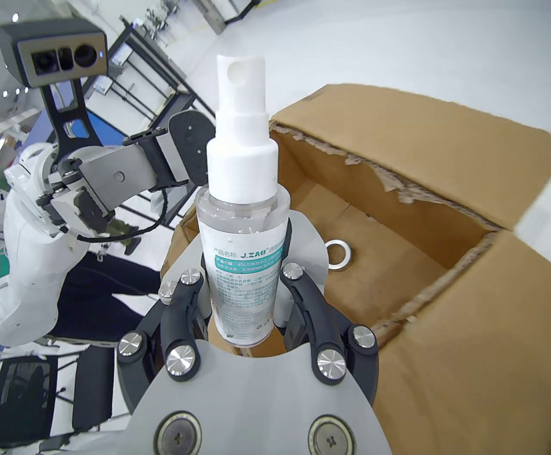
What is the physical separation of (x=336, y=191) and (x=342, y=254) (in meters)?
0.113

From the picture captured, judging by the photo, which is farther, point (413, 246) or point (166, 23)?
point (166, 23)

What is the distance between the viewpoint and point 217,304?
10.2cm

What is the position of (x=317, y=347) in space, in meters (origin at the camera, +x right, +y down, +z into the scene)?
(0.016, 0.038, 0.061)

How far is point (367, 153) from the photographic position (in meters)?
0.200

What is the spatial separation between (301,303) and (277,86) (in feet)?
7.424

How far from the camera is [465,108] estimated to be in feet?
0.569

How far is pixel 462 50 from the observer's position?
39.38 inches

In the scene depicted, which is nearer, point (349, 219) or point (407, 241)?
point (407, 241)

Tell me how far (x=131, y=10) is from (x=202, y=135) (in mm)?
5425

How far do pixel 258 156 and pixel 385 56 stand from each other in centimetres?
186.8

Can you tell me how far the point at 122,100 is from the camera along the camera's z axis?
3095 mm

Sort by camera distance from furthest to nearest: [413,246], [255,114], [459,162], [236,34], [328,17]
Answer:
1. [236,34]
2. [328,17]
3. [413,246]
4. [459,162]
5. [255,114]

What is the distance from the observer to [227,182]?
70 mm

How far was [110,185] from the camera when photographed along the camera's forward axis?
6.21 inches

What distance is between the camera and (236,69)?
0.181ft

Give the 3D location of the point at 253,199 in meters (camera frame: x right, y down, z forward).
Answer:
(-0.004, -0.007, 0.073)
